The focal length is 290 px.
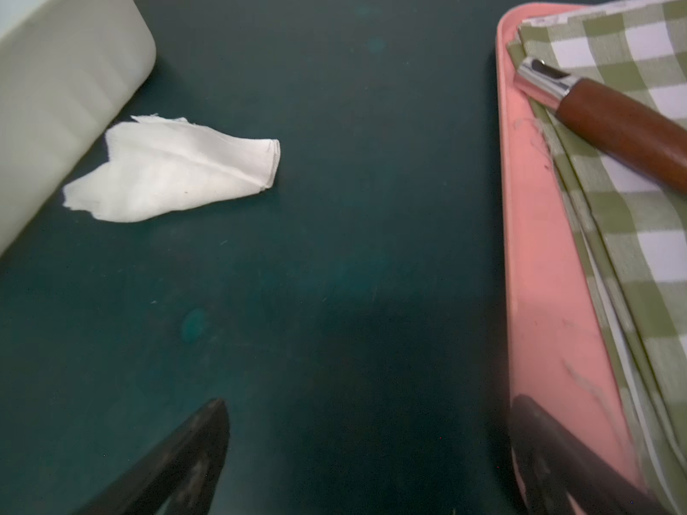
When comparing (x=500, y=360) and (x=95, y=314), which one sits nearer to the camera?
(x=500, y=360)

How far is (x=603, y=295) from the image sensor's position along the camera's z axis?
0.137m

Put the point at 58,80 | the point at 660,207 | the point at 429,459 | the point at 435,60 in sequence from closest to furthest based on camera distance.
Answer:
the point at 429,459 < the point at 660,207 < the point at 58,80 < the point at 435,60

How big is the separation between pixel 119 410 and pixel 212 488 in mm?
81

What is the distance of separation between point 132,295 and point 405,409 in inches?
6.09

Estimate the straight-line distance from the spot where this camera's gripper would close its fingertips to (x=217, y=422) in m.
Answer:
0.048

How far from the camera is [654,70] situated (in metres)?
0.183

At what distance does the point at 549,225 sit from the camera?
0.499 ft

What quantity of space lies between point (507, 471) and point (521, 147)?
0.163 m

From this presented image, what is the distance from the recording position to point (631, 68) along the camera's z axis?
0.187 m

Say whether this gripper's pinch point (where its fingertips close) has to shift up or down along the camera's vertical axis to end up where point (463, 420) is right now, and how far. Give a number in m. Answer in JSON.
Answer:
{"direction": "down", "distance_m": 0.021}

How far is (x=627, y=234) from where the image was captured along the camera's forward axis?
5.69 inches

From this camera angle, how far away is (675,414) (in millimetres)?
114

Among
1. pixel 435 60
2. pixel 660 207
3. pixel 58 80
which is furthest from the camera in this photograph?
pixel 435 60

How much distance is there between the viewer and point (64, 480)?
0.136 metres

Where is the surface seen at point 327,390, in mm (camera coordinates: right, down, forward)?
(-7, 59, 140)

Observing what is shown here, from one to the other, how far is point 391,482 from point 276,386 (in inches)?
2.52

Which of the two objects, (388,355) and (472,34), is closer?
(388,355)

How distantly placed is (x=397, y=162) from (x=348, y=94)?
0.225ft

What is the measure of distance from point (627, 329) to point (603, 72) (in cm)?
17.3

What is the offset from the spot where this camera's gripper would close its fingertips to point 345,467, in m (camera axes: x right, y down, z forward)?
(-0.006, 0.037, 0.032)

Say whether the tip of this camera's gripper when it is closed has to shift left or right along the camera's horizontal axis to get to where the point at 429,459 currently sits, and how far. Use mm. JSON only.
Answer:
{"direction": "right", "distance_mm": 31}

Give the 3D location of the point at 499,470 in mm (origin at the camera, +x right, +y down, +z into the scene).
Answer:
(68, 86, 122)

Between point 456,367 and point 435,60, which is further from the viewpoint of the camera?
point 435,60

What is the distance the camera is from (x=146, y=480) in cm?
7.4

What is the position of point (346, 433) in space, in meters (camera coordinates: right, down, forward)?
(0.002, 0.074, 0.133)

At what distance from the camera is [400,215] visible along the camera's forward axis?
0.565 ft
